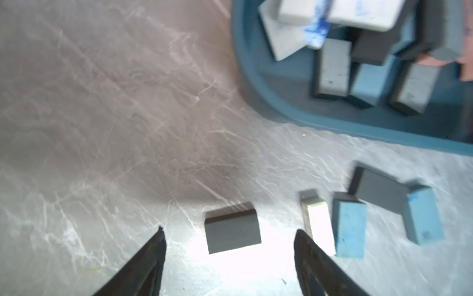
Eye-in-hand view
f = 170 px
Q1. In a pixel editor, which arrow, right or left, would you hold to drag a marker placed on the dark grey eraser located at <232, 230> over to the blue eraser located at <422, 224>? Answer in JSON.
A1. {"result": "right"}

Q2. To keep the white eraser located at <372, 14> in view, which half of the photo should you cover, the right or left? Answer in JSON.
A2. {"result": "left"}

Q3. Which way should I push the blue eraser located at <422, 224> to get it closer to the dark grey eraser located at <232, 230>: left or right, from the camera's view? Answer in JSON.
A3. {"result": "left"}

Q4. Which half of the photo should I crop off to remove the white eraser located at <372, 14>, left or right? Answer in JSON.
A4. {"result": "right"}

